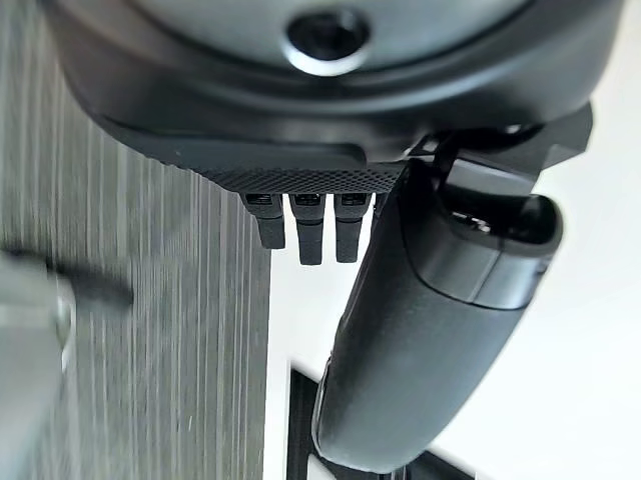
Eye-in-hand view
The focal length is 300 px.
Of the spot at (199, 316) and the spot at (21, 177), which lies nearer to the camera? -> The spot at (21, 177).
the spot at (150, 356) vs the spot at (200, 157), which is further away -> The spot at (150, 356) is farther.
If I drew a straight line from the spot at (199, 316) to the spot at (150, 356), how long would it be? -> roughly 10.9 centimeters
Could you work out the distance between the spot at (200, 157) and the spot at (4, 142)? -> About 59.5 centimeters.
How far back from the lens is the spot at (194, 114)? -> Depth: 5.1 centimeters.
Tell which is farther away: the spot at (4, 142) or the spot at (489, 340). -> The spot at (4, 142) is farther.
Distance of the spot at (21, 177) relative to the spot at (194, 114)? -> Approximately 59.5 centimeters.
